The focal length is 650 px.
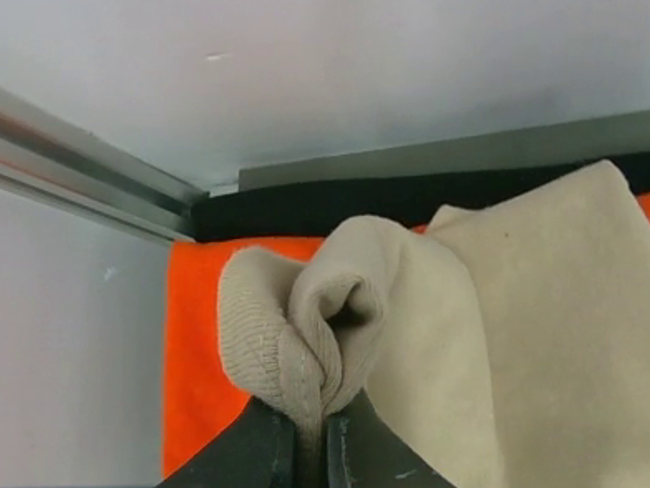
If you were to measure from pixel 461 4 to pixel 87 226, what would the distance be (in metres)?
0.210

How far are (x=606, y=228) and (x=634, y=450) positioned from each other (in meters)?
0.068

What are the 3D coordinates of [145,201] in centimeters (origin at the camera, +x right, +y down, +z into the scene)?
(-9.3, -2.2, 33.5)

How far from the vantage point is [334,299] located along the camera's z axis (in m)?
0.115

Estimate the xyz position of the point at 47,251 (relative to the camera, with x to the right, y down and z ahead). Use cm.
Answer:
(-12.9, 0.4, 29.7)

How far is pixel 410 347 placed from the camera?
184mm

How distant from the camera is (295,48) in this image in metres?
0.225

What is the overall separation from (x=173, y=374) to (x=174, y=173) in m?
0.115

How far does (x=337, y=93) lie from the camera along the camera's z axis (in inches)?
10.05

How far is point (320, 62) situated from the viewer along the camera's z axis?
23.3cm

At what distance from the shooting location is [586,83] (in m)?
0.244

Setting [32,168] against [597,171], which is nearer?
[597,171]

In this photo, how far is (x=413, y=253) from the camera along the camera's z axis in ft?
0.630

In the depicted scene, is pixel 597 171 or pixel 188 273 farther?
pixel 188 273

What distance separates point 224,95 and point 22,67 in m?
0.075

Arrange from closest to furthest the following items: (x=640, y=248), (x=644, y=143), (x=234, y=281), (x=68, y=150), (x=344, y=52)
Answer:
(x=234, y=281) < (x=640, y=248) < (x=344, y=52) < (x=644, y=143) < (x=68, y=150)

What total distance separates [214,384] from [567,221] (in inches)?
5.98

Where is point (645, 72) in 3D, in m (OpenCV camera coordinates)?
(0.113, -0.060, 0.234)

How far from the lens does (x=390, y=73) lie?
0.788 ft

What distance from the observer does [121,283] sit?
339 mm

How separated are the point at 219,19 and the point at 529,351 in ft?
0.468

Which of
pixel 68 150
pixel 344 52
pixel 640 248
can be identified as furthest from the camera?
pixel 68 150

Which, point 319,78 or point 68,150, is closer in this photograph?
point 319,78
